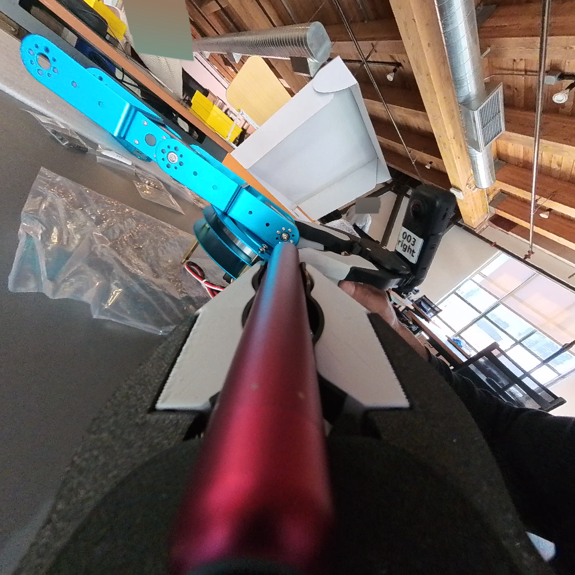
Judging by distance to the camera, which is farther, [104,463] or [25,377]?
[25,377]

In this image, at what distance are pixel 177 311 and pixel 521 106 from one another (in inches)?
187.78

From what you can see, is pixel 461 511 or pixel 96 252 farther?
pixel 96 252

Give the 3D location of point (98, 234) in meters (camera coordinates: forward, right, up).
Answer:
(0.194, -0.152, 0.043)

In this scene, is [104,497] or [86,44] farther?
[86,44]

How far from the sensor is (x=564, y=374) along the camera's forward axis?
4188 millimetres

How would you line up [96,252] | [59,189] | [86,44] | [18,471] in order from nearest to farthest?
[18,471] < [96,252] < [59,189] < [86,44]

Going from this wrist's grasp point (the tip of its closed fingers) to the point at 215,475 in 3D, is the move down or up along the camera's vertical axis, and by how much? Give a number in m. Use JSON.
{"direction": "down", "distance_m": 0.050}

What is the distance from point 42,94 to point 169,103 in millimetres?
885

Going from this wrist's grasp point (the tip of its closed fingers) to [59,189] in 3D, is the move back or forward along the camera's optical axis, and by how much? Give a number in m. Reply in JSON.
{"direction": "forward", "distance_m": 0.051}

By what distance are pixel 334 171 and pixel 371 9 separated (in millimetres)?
4837

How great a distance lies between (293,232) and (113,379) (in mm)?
156

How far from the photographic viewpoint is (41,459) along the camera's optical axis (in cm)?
8.8

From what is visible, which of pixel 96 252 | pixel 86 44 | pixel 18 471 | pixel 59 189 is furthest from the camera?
pixel 86 44

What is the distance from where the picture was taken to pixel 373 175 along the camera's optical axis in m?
0.71

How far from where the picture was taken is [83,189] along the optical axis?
0.23 m

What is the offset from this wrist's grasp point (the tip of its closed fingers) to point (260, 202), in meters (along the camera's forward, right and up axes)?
(0.044, -0.022, 0.055)

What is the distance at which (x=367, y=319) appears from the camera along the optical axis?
9.1cm

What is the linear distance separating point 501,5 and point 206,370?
13.820 ft

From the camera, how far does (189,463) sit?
4.8 centimetres

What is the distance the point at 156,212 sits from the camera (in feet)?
0.96

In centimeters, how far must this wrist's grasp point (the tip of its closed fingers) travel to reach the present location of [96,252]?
14.4

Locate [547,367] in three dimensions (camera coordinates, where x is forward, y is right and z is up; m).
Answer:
(4.364, 4.700, -1.444)

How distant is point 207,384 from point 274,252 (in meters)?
0.11

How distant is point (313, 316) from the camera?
0.10m

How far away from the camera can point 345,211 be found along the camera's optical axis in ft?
9.16

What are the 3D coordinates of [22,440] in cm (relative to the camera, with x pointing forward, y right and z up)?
(8.9, -9.7, -5.6)
